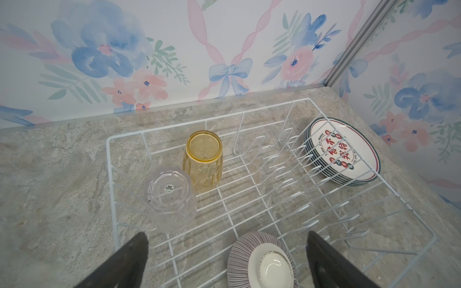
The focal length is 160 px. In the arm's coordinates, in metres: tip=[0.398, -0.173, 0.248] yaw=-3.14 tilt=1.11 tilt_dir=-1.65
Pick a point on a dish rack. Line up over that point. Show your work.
Dish rack: pixel (274, 195)
Where the gripper would land: (202, 265)
Offset right in the picture ≈ 0.156 m
Offset up in the picture ≈ 0.126 m
Picture right, in the arm's axes = (cos(yaw), sin(yaw)) = (cos(-3.14), sin(-3.14)) = (-1.000, -0.002)
Picture up, in the arm's axes = (-sin(yaw), cos(yaw)) = (0.002, -1.000)
Move = offset right * picture right + offset up * picture up = 0.156 * (-1.000, -0.002) + 0.126 * (0.002, -1.000) = (-0.156, -0.126) m
Target = tip + move = (0.398, -0.173) + (-0.156, -0.126) = (0.242, -0.299) m
Distance to move = sqrt((-0.156)^2 + (-0.126)^2) = 0.201 m
Lined up before moving (within 0.02 m)? 0.201 >= 0.02, so no
